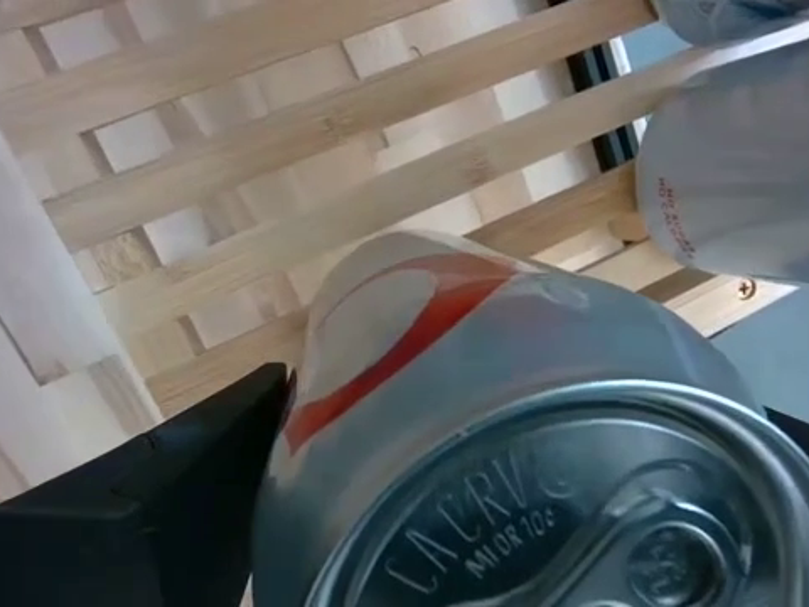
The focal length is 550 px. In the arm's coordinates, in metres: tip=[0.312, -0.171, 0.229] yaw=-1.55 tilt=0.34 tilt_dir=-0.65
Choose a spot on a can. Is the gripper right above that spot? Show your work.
Can: at (531, 388)
Spot straight below the gripper: (479, 391)
Error right in the image: about -0.009 m, after correcting for the viewing angle (in raw pixels, the point is right of the landing spot)
Error up in the image: about 0.013 m
Image right, in the arm's axes = (cos(yaw), sin(yaw)) = (cos(-1.55), sin(-1.55)) = (0.021, -1.000)
Image up, in the arm's axes = (-sin(yaw), cos(yaw)) = (1.000, 0.021)
Move = error right * image right + error up * image up = -0.009 * (0.021, -1.000) + 0.013 * (1.000, 0.021) = (0.013, 0.009) m
Target = tip + move = (0.312, -0.171) + (0.013, 0.009) = (0.325, -0.162) m
Length of the move = sqrt(0.013^2 + 0.009^2) = 0.016 m
Lined up (within 0.02 m)? 0.016 < 0.02, so yes
